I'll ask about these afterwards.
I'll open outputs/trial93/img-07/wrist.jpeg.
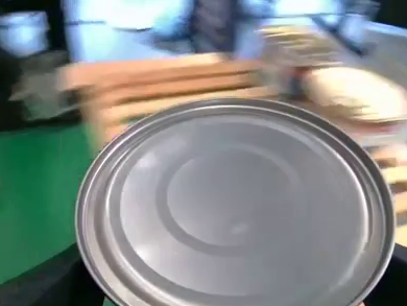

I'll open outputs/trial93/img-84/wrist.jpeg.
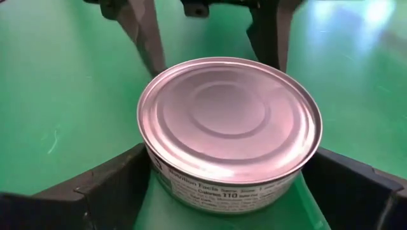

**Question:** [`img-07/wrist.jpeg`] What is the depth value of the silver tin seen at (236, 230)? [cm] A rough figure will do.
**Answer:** 8

